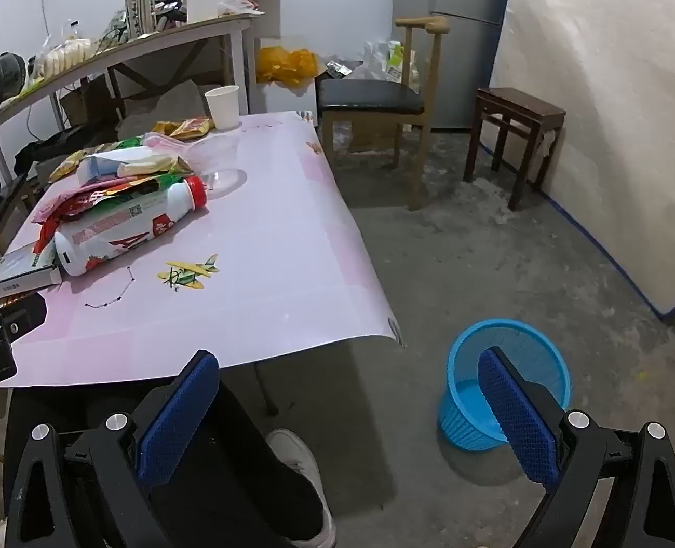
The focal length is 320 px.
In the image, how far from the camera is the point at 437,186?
125.6 cm

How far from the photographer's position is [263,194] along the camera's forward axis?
1.252 ft

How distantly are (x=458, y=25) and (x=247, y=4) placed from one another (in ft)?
3.520

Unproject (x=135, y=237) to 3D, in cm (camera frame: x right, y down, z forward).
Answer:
(-22.4, -3.9, 29.9)

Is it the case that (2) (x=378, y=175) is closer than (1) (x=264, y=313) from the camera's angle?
No

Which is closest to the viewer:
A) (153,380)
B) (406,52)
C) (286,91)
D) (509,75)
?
(153,380)

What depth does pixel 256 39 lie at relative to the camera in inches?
62.60

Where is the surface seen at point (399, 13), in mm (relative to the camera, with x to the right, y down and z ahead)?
(368, -1628, 1474)

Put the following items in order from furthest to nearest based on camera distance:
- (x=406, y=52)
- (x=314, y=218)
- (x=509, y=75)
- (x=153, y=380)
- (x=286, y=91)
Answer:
(x=286, y=91)
(x=509, y=75)
(x=406, y=52)
(x=314, y=218)
(x=153, y=380)

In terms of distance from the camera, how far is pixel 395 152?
1.323m

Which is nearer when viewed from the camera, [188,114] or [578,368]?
[578,368]

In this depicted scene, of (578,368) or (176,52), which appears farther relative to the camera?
(176,52)

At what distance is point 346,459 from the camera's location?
0.565 meters

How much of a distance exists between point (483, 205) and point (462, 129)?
0.823 metres

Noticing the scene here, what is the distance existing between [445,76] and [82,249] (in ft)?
5.890

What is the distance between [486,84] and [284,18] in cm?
131.6

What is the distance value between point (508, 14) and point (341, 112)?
1211 mm

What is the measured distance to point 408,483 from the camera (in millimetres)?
522

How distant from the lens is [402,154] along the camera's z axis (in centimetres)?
144.9

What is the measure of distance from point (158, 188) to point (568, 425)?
379 millimetres

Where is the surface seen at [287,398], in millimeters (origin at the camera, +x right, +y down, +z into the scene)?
(-110, 273, 659)

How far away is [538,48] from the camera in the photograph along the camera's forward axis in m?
0.959

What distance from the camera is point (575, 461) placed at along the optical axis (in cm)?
4.5
